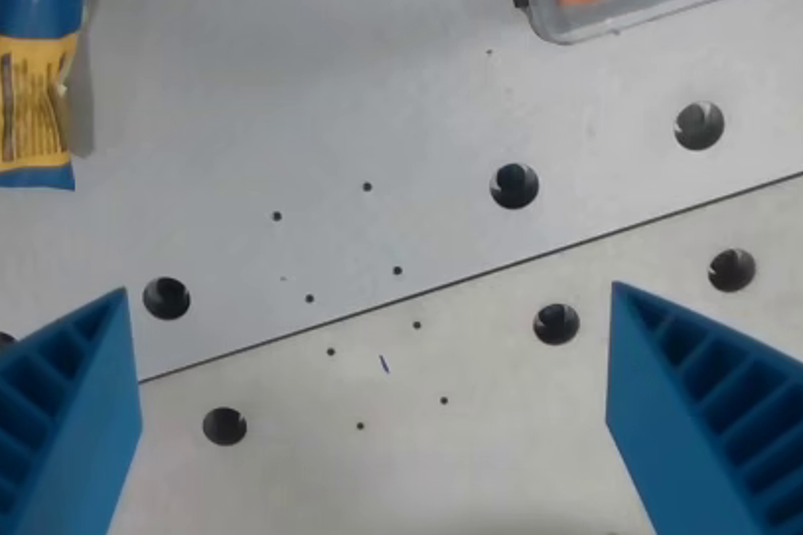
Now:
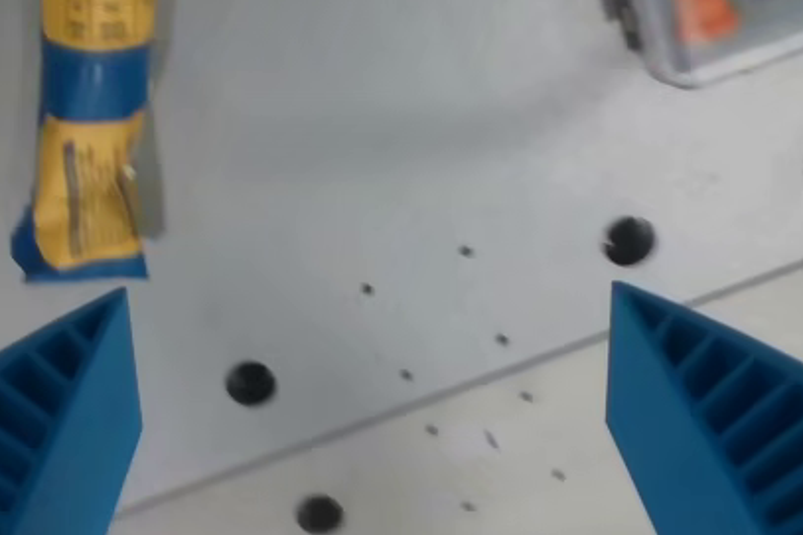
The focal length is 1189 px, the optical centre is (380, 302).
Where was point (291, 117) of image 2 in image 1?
[212, 51]
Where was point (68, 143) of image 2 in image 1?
[5, 55]
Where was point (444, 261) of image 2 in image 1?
[347, 195]
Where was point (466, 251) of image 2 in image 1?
[368, 187]
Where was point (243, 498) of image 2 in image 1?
[156, 407]
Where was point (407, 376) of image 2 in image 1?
[311, 299]
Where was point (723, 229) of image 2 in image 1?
[599, 180]
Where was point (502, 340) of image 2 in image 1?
[397, 271]
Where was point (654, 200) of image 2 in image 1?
[536, 150]
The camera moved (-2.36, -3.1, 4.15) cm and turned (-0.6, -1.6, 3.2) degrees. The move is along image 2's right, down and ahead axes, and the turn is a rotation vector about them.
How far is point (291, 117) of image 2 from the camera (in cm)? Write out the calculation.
Match in image 1: (212, 51)
Lens distortion: small
Without the rotation = (212, 51) rotated by (0.6, 1.6, -3.2) degrees = (231, 48)
Parallax in y = 48 - 117 = -69 px
Pixels from centre = 48 - 302 = -254 px
Depth = (focal length * move down - pixels from centre * move ahead) / parallax = (1189 * (-3.1) - (-254) * 4.15) / (-69) = (-3685.9 - (-1054.1)) / (-69) = -2631.8 / (-69) = 38.1 cm
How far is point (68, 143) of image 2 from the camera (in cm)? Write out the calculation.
Match in image 1: (5, 55)
Lens distortion: small
Without the rotation = (5, 55) rotated by (0.6, 1.6, -3.2) degrees = (27, 64)
Parallax in y = 64 - 143 = -79 px
Pixels from centre = 64 - 302 = -238 px
Depth = (focal length * move down - pixels from centre * move ahead) / parallax = (1189 * (-3.1) - (-238) * 4.15) / (-79) = (-3685.9 - (-987.7)) / (-79) = -2698.2 / (-79) = 34.2 cm
